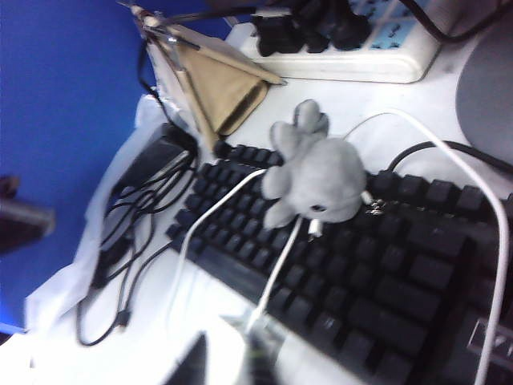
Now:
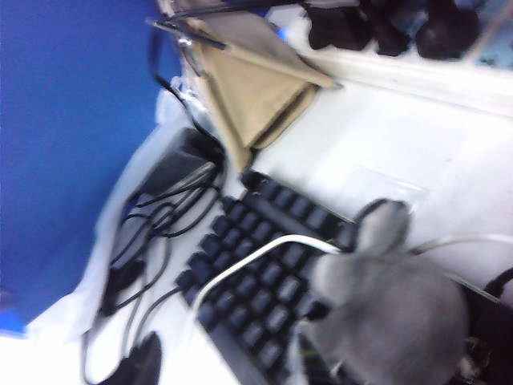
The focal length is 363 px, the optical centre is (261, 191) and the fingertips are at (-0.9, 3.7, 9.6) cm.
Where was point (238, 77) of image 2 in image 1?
[209, 73]
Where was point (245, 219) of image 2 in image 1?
[221, 174]
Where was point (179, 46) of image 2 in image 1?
[165, 47]
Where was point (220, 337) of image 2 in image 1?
[208, 254]
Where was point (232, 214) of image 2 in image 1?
[210, 173]
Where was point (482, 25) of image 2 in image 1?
[372, 25]
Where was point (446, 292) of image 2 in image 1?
[349, 148]
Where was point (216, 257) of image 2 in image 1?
[199, 205]
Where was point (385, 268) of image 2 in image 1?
[313, 139]
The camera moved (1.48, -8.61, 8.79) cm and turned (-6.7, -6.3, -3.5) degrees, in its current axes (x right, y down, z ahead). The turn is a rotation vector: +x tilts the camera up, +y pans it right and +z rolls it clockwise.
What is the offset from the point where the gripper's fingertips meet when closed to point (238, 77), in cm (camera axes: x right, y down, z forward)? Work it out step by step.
Match in image 1: (209, 73)
Lens distortion: small
With the camera's turn undone = (209, 73) rotated by (6.7, 6.3, 3.5) degrees = (257, 23)
Disparity in y = 23 - 77 = -54 px
Pixels from centre = 23 - 191 = -168 px
Depth = (focal length * move down - pixels from centre * move ahead) / disparity = (363 * (-8.61) - (-168) * 8.79) / (-54) = (-3125.43 - (-1476.72)) / (-54) = -1648.71 / (-54) = 30.5 cm
Right of the camera = (x - centre x) * depth / focal length = (238 - 261) * 30.5 / 363 = -1.9 cm
Down from the camera = (y - centre y) * depth / focal length = (77 - 191) * 30.5 / 363 = -9.6 cm
Offset = (right, down, depth) - fingertips = (-1.9, -9.6, 30.5) - (-0.9, 3.7, 9.6) = (-1.0, -13.3, 20.9) cm
Is that point where the fingertips would close? no
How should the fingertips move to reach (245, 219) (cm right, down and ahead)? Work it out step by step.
Match in image 1: (221, 174)
Lens distortion: small
With the camera's turn undone = (221, 174) rotated by (6.7, 6.3, 3.5) degrees = (263, 130)
Disparity in y = 130 - 219 = -89 px
Pixels from centre = 130 - 191 = -61 px
Depth = (focal length * move down - pixels from centre * move ahead) / disparity = (363 * (-8.61) - (-61) * 8.79) / (-89) = (-3125.43 - (-536.19)) / (-89) = -2589.24 / (-89) = 29.1 cm
Right of the camera = (x - centre x) * depth / focal length = (245 - 261) * 29.1 / 363 = -1.3 cm
Down from the camera = (y - centre y) * depth / focal length = (219 - 191) * 29.1 / 363 = 2.2 cm
Offset = (right, down, depth) - fingertips = (-1.3, 2.2, 29.1) - (-0.9, 3.7, 9.6) = (-0.4, -1.5, 19.5) cm
Is that point where the fingertips would close? no
